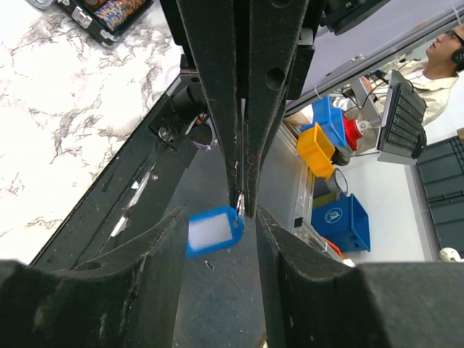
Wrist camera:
how far to the blue tag from the fingertips 0.9cm.
